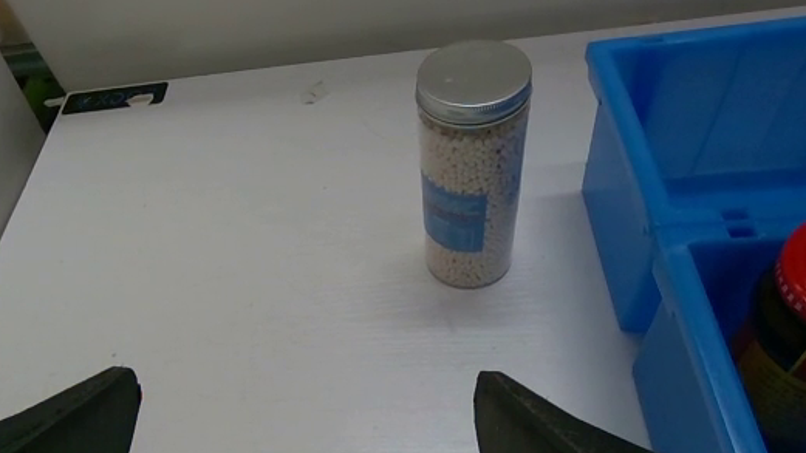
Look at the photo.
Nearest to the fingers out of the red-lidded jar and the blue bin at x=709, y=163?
the red-lidded jar

